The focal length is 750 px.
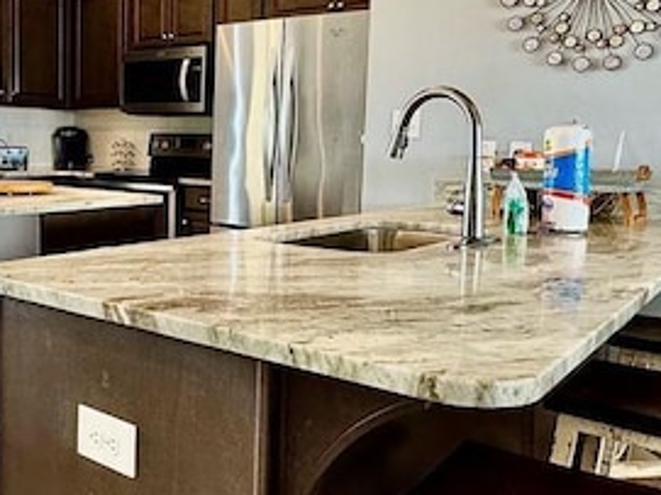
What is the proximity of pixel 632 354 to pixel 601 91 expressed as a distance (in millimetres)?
1191

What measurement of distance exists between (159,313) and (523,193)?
131 cm

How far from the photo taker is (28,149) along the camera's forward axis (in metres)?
5.27

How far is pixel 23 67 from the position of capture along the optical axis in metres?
4.83

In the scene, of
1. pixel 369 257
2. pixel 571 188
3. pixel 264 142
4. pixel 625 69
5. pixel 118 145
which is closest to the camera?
pixel 369 257

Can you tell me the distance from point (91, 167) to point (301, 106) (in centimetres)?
247

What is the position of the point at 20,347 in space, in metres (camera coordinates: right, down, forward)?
(-0.53, 0.17, 1.23)

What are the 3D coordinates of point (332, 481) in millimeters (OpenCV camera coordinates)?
(-7, 362, 1223)

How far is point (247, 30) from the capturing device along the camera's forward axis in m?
3.90

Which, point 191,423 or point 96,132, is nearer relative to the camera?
point 191,423

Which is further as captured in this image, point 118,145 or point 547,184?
point 118,145

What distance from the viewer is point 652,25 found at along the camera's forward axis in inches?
108

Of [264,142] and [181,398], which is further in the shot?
[264,142]

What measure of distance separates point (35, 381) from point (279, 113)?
2.76 m

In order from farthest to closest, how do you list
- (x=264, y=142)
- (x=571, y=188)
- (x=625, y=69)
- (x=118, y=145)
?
(x=118, y=145), (x=264, y=142), (x=625, y=69), (x=571, y=188)

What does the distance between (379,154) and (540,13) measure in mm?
807

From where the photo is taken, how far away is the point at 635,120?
283cm

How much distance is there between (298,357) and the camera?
880mm

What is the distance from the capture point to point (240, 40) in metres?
3.94

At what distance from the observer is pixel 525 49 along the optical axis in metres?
2.96

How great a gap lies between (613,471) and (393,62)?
1.73 meters

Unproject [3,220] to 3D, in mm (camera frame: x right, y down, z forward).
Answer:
(-1276, -101, 2746)

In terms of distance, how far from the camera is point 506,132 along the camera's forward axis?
3.03 m
